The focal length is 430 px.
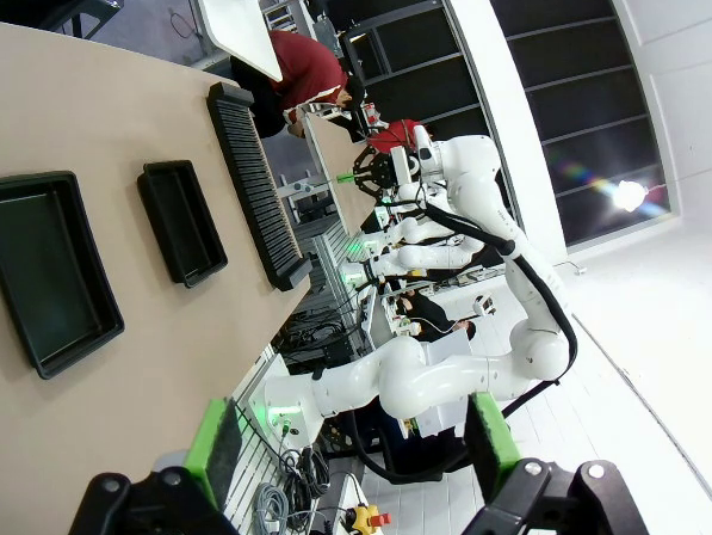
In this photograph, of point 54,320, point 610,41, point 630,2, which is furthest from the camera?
point 610,41

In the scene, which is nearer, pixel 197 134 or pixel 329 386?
pixel 197 134

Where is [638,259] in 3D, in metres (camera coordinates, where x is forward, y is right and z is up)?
(3.960, 3.051, 0.086)

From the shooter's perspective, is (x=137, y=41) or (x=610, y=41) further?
(x=610, y=41)

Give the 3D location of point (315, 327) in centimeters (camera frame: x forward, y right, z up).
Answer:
(233.9, -22.2, -33.0)

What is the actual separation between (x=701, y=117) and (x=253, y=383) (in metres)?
4.822

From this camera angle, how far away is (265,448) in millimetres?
935

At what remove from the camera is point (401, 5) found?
14.319 feet

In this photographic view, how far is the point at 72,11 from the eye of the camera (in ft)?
3.532

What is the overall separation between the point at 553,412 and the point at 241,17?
3000 millimetres

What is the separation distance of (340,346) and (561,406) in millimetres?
1747

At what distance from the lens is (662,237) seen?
4115 millimetres

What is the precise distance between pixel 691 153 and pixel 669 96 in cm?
68.8

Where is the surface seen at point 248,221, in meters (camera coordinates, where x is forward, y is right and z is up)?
(0.909, -0.232, 0.099)

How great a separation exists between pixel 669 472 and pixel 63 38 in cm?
299.0

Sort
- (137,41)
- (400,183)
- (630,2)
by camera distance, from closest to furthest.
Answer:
(400,183)
(137,41)
(630,2)

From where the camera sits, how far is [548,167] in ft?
15.024

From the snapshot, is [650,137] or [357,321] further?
[650,137]

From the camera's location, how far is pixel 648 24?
346.3 centimetres

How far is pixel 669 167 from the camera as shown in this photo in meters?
4.109

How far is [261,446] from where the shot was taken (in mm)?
925

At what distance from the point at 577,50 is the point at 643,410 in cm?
399.1

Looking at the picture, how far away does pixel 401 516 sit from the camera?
7.738ft
